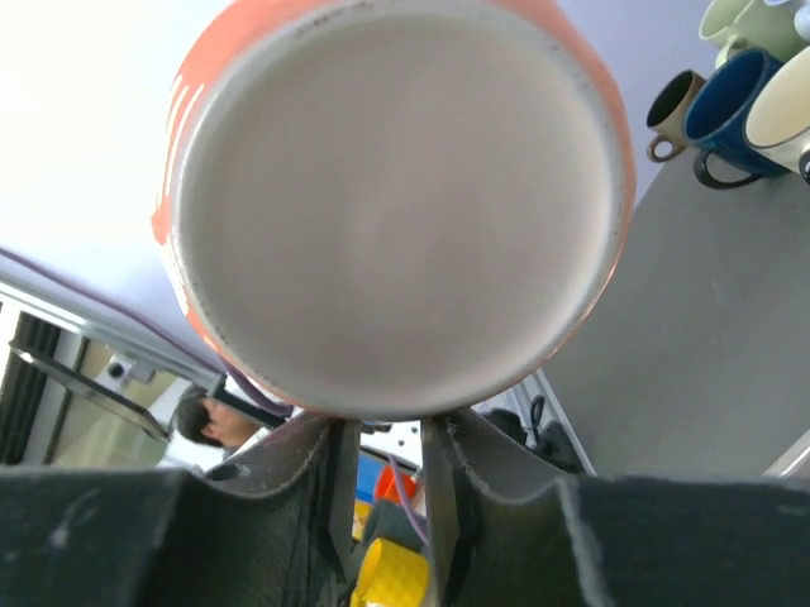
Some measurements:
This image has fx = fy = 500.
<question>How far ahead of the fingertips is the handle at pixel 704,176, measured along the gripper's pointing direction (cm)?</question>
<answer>Something like 30.8 cm.</answer>
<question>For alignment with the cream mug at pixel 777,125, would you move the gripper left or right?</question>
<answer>My answer: right.</answer>
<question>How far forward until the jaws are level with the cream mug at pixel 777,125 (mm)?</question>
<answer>273 mm in the pointing direction.</answer>
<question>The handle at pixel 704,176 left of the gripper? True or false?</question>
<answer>false</answer>
